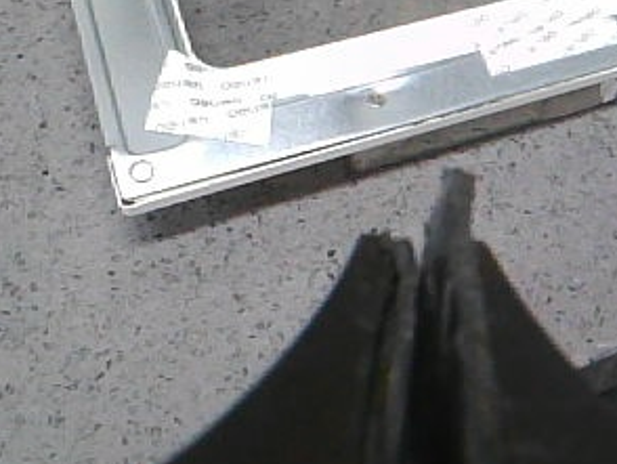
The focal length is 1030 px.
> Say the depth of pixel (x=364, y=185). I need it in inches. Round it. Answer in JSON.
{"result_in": 14}
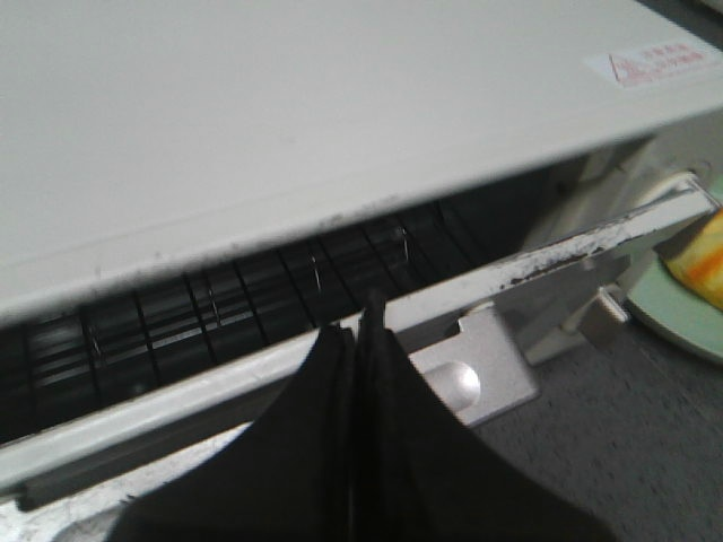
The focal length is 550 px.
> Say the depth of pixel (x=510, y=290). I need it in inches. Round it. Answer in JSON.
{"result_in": 8}
